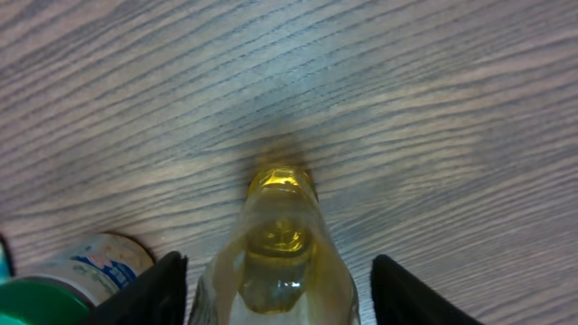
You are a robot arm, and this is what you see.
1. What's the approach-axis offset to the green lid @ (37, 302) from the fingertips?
0.014 m.
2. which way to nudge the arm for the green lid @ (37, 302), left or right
Left.
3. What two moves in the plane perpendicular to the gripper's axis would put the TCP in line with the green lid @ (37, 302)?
Left 0.105 m; down 0.034 m.
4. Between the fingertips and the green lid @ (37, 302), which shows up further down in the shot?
The green lid @ (37, 302).
